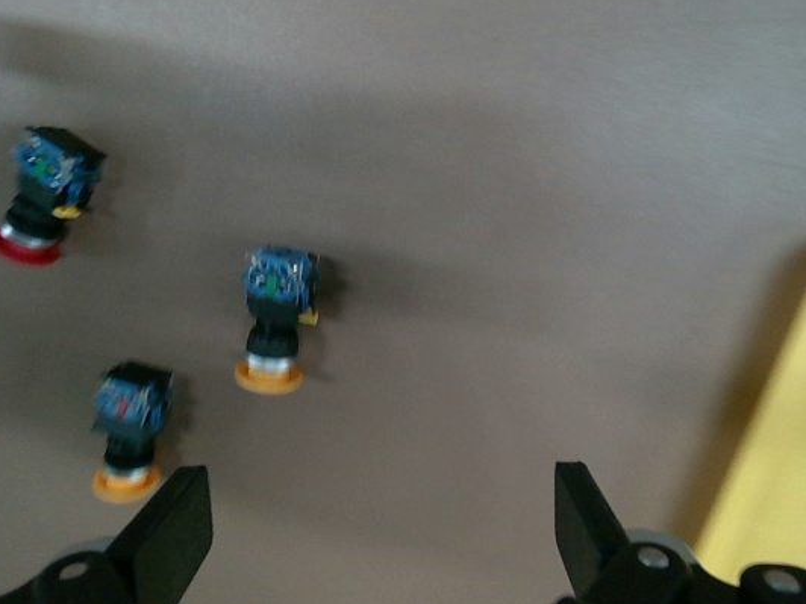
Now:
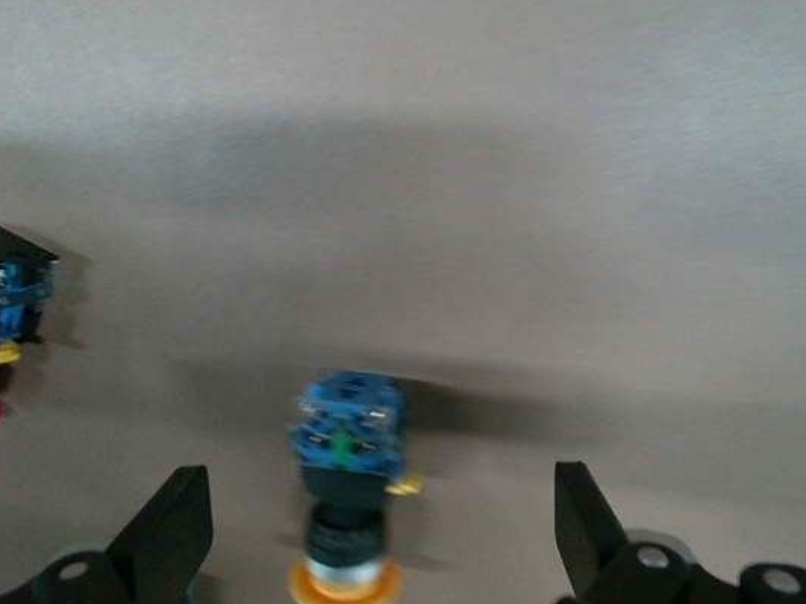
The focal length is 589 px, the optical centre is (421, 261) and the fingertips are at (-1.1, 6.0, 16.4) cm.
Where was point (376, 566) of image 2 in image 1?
[287, 364]
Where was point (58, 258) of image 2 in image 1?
[107, 156]
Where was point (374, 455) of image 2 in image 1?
[291, 294]
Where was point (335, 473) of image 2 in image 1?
[266, 301]
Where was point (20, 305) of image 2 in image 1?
[82, 182]
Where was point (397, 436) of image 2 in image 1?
[307, 284]
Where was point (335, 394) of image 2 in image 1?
[272, 253]
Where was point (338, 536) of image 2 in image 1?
[266, 339]
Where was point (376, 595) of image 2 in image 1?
[285, 380]
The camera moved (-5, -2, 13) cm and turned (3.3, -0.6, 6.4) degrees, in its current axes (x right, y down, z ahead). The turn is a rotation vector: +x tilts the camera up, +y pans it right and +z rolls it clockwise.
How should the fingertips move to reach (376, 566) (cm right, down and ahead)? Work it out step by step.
In image 1: (287, 364)
Lens distortion: small
With the camera's turn undone = (287, 364) rotated by (-3.3, 0.6, -6.4) degrees = (306, 413)
Disparity in y = 413 - 566 = -153 px
Pixels from centre = 413 - 261 = 152 px
Depth = (focal length * move down - pixels from centre * move ahead) / disparity = (589 * (-2) - 152 * 13) / (-153) = (-1178 - 1976) / (-153) = -3154 / (-153) = 20.6 cm
Right of the camera: about -1.6 cm
Down from the camera: about 10.8 cm
From the fingertips = (right, down, depth) - fingertips = (-1.6, 10.8, 20.6) - (-1.1, 6.0, 16.4) = (-0.5, 4.8, 4.2) cm
Would the fingertips close on that exact spot? no
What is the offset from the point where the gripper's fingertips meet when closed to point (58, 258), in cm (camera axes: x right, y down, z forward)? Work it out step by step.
In image 1: (107, 156)
Lens distortion: small
With the camera's turn undone = (107, 156) rotated by (-3.3, 0.6, -6.4) degrees = (109, 226)
Disparity in x = 109 - 58 = 51 px
Pixels from centre = 109 - 421 = -312 px
Depth = (focal length * move right - pixels from centre * move ahead) / disparity = (589 * (-5) - (-312) * 13) / 51 = (-2945 - (-4056)) / 51 = 1111 / 51 = 21.8 cm
Right of the camera = (x - centre x) * depth / focal length = (58 - 421) * 21.8 / 589 = -13.4 cm
Down from the camera = (y - centre y) * depth / focal length = (258 - 261) * 21.8 / 589 = -0.1 cm
From the fingertips = (right, down, depth) - fingertips = (-13.4, -0.1, 21.8) - (-1.1, 6.0, 16.4) = (-12.3, -6.1, 5.4) cm
Would the fingertips close on that exact spot? no
